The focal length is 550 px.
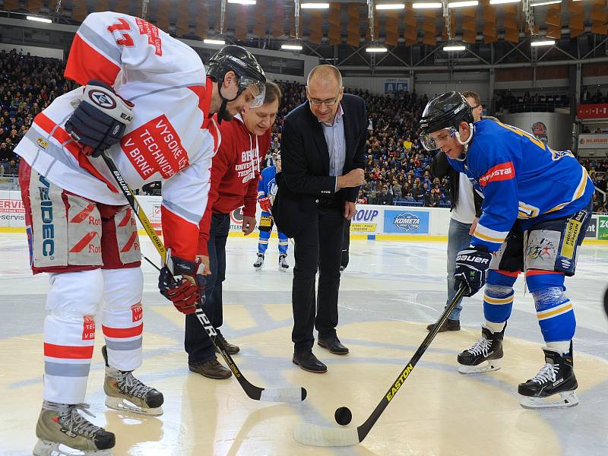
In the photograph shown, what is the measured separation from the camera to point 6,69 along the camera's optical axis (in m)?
18.5

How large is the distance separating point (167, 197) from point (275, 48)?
24.1m

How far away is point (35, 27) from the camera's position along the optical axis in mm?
20781

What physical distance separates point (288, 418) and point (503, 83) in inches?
988

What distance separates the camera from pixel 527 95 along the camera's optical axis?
23688 millimetres

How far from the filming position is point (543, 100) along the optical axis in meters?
23.4

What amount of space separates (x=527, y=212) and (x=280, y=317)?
190cm

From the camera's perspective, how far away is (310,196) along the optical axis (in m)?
2.84

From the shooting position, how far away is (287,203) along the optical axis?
2.86m

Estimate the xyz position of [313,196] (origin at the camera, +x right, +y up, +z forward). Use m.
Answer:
(0.05, 0.16, 2.85)

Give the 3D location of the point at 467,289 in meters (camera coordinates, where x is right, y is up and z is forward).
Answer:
(0.71, -0.26, 2.38)

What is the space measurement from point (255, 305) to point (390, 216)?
8164 mm

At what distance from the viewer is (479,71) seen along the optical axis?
24.5m

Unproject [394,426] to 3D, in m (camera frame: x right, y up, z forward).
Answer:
(0.33, -0.72, 2.00)

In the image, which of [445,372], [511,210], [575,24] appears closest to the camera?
[511,210]

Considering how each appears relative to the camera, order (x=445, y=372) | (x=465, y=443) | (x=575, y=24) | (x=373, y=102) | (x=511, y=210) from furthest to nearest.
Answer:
(x=373, y=102)
(x=575, y=24)
(x=445, y=372)
(x=511, y=210)
(x=465, y=443)

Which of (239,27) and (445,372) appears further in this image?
(239,27)

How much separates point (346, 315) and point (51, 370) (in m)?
2.58

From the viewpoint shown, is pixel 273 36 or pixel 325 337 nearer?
pixel 325 337

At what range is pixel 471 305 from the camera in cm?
450

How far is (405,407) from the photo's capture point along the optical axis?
2205 mm

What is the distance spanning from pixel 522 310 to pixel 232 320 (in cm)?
224

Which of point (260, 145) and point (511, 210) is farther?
point (260, 145)
